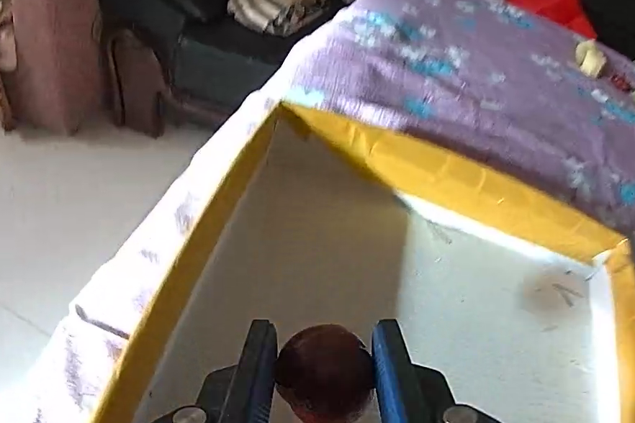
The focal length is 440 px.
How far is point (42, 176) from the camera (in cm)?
111.7
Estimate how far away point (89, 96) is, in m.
1.19
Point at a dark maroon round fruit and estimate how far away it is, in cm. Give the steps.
Position in the image: (325, 371)
Edges: (290, 405), (364, 346)
Apparent size = sqrt((364 - 290)^2 + (405 - 346)^2) = 95 px
Actual size ≈ 2.5 cm
Depth = focal length * actual size / apparent size = 440 * 2.5 / 95 = 11.6 cm
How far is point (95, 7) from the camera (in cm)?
100.2
